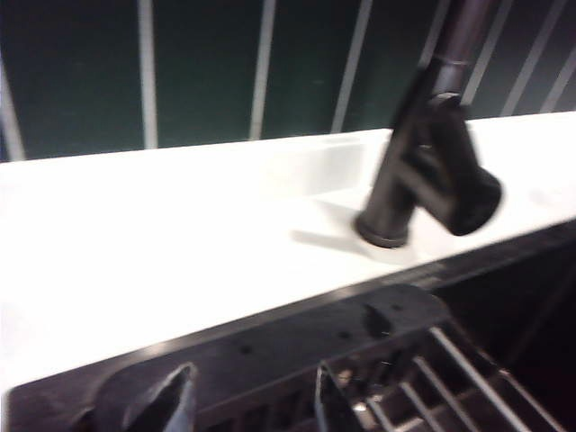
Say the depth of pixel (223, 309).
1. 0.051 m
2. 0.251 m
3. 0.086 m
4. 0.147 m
2. 0.251 m
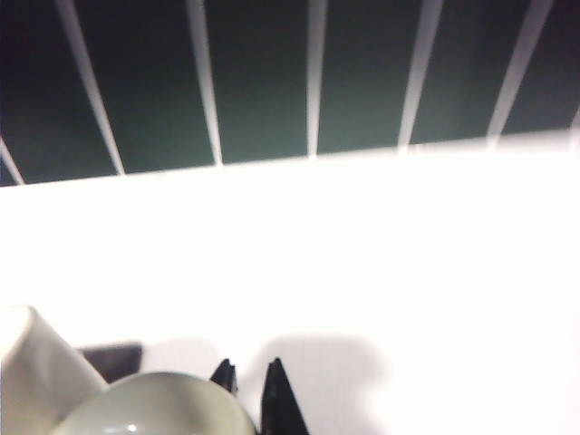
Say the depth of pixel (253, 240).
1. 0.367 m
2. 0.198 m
1. 0.367 m
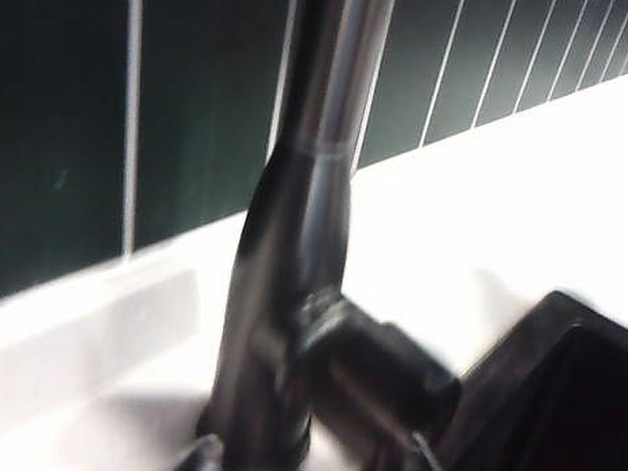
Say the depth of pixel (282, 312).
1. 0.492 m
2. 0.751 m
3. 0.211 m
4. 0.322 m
3. 0.211 m
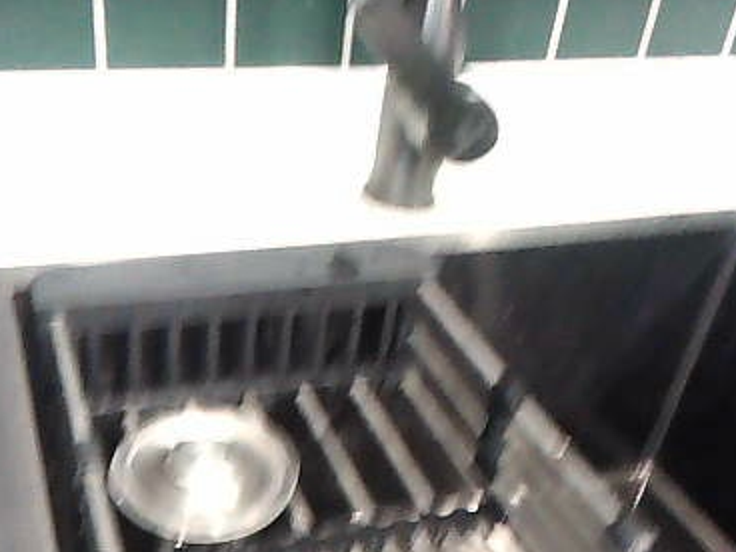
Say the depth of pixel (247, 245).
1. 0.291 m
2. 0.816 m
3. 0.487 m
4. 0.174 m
3. 0.487 m
